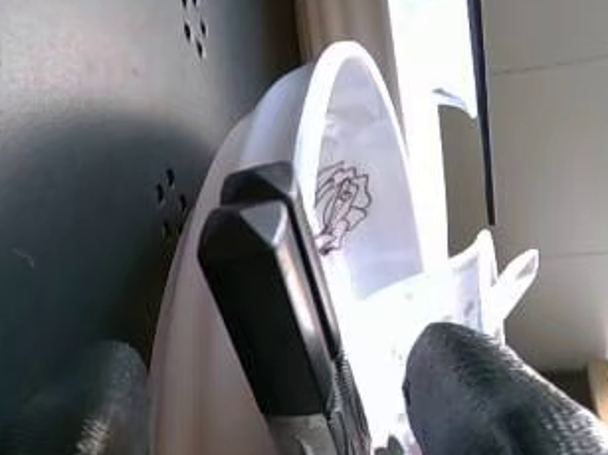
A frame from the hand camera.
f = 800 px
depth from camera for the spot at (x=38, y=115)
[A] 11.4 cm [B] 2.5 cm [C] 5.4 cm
A
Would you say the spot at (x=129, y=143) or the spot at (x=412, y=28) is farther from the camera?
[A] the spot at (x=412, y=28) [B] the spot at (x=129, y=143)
A
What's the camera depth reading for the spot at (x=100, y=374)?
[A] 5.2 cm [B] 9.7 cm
B
